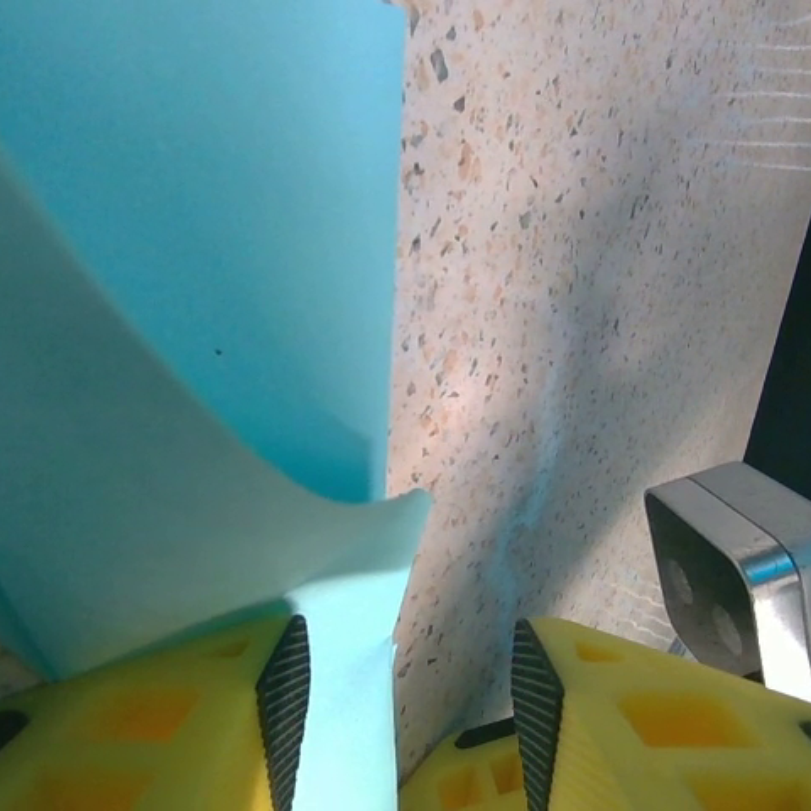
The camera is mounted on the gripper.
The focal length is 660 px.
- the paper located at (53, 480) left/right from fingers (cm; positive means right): -3.3
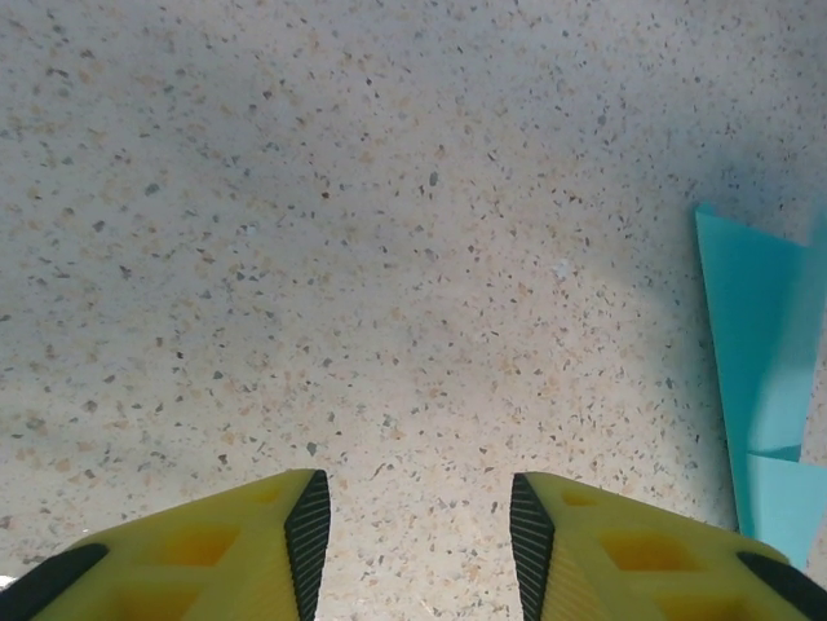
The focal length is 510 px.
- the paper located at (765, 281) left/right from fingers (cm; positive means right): +16.4
